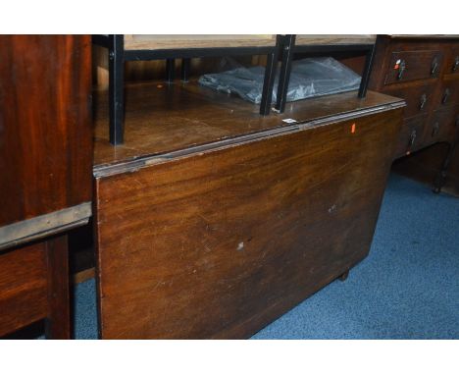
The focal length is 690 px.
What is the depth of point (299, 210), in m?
2.110
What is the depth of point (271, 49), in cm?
189.2
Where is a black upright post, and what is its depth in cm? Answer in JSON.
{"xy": [116, 88], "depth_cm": 158.7}
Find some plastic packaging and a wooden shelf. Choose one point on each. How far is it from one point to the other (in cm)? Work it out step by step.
Plastic packaging: pixel (299, 80), depth: about 225.3 cm
Wooden shelf: pixel (197, 40), depth: about 171.3 cm
Gap across the image: about 31.1 cm
Depth gap = 225.3 - 171.3 = 54.0 cm
Total distance = sqrt(gap across the image^2 + depth gap^2) = sqrt(31.1^2 + 54.0^2) = 62.3 cm
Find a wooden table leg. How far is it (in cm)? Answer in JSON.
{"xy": [58, 289], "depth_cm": 157.1}
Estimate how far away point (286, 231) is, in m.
2.095
